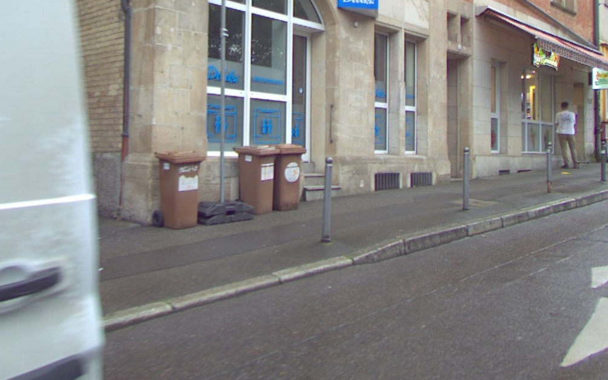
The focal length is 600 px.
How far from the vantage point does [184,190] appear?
23.4 feet

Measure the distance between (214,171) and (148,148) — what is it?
1075 mm

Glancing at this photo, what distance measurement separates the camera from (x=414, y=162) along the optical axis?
12358mm

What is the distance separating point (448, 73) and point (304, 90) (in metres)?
4.19

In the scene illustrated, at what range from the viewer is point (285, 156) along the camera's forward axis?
864cm

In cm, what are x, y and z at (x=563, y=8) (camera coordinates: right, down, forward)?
(758, -522, 1890)

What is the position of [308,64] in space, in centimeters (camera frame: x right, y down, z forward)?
(7, -214, 1066)

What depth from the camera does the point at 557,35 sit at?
16726mm

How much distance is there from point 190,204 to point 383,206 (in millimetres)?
3230

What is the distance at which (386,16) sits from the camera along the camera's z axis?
37.8ft

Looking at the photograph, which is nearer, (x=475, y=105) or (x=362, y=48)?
(x=362, y=48)

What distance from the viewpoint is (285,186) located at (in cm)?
872

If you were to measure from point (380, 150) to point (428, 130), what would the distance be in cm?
155

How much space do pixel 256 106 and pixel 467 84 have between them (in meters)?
7.04

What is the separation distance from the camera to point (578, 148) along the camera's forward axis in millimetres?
18726

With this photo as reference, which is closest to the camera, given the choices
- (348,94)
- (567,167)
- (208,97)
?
(208,97)

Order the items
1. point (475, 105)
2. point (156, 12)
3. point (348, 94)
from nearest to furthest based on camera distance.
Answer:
point (156, 12), point (348, 94), point (475, 105)

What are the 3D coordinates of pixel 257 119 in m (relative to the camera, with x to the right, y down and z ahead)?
(-0.72, -1.04, 9.24)

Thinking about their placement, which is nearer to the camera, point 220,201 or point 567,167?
point 220,201

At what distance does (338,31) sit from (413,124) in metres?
3.44

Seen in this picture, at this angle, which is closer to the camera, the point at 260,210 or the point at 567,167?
the point at 260,210

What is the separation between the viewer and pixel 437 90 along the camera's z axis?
13.1 meters

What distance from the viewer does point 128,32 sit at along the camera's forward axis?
759 cm
